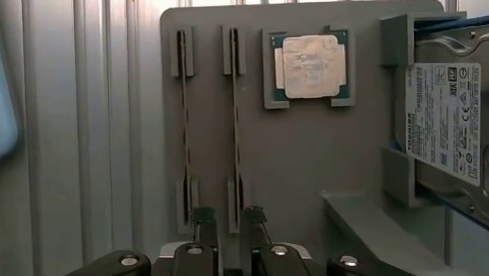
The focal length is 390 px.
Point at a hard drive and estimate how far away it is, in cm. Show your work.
Position in the image: (459, 97)
Edges: (459, 20), (459, 211)
Span in pixels = 211 - 20 = 191 px
Real span ~ 10.6 cm
Depth = focal length * real span / span in pixels = 390 * 10.6 / 191 = 21.6 cm
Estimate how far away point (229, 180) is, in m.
0.28
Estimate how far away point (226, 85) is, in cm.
28.8
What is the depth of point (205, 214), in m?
0.14
